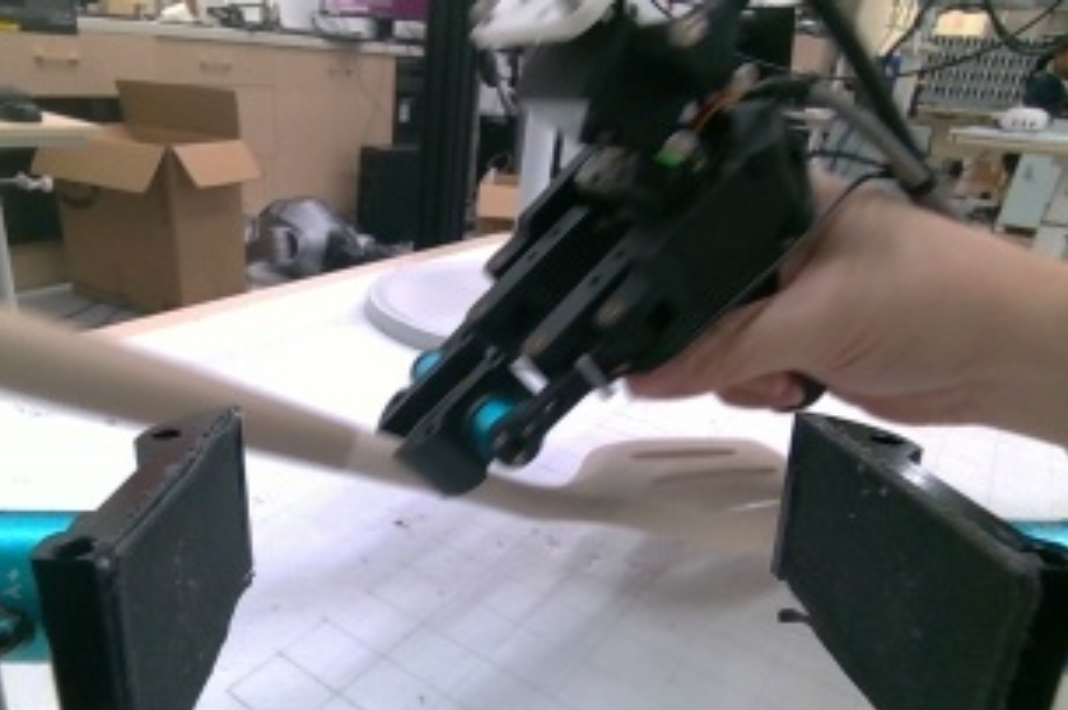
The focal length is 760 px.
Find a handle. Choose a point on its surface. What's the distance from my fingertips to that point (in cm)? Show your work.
Where the fingertips would meet: pixel (502, 469), depth ≈ 11.4 cm
Handle: pixel (54, 358), depth ≈ 16.7 cm
Ahead = object depth − fingertip depth = 16.7 − 11.4 = 5.3 cm
Right of the fingertips ≈ -9.4 cm
Down from the fingertips ≈ -2.1 cm
Straight-line distance = √(ahead² + right² + down²) = √(5.3² + (-9.4)² + (-2.1)²) = 11.0 cm
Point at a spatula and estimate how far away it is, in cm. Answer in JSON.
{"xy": [106, 382], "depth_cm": 17.3}
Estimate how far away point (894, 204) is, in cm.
21.6
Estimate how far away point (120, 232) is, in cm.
228.0
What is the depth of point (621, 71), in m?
0.178
